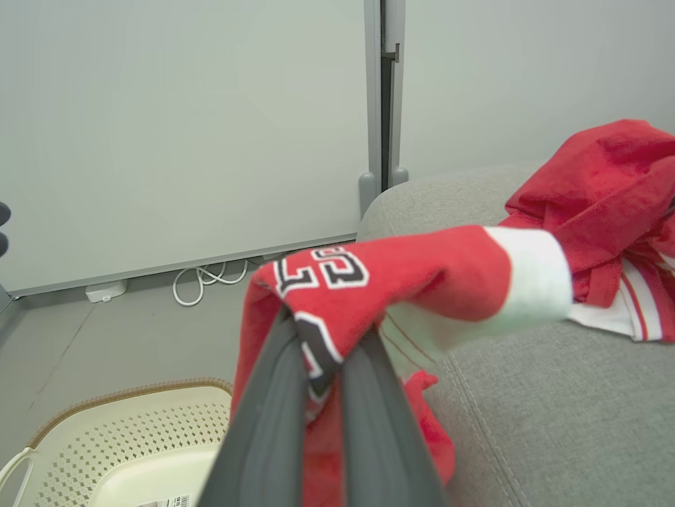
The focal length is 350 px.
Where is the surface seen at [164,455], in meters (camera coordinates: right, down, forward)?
(-0.279, 0.326, 0.538)

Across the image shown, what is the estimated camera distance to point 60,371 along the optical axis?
2.319ft

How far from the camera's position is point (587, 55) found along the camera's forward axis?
0.723m

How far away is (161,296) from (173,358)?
0.226 meters

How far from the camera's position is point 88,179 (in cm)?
70.3

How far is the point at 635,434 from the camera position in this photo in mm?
201

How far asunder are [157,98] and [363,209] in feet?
1.662

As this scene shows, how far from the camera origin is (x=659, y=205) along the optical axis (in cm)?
21.6

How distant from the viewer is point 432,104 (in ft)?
2.436

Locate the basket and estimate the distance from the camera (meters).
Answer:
(126, 431), 0.506 meters

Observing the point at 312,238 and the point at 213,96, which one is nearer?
the point at 213,96

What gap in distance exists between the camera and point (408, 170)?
0.829 m

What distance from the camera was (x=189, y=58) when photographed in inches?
24.21

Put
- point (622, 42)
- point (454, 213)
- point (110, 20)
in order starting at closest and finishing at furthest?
point (454, 213) < point (110, 20) < point (622, 42)

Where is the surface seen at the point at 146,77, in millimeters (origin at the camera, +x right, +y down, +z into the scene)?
(-357, -328, 618)

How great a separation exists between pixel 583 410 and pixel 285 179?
686mm

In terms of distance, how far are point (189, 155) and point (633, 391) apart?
76.9 centimetres
